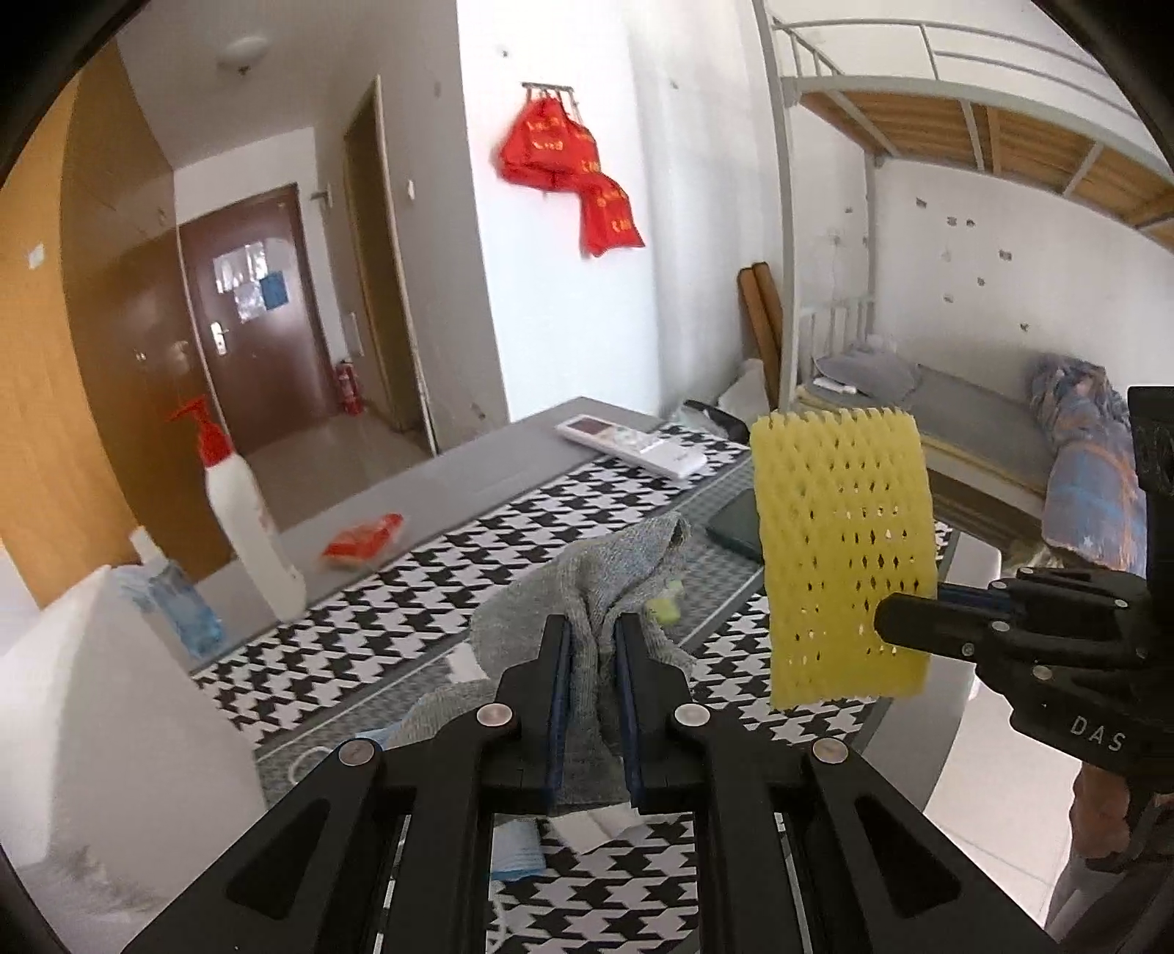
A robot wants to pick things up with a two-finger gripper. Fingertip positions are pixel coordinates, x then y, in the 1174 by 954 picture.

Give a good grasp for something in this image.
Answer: [[355, 573], [405, 523]]

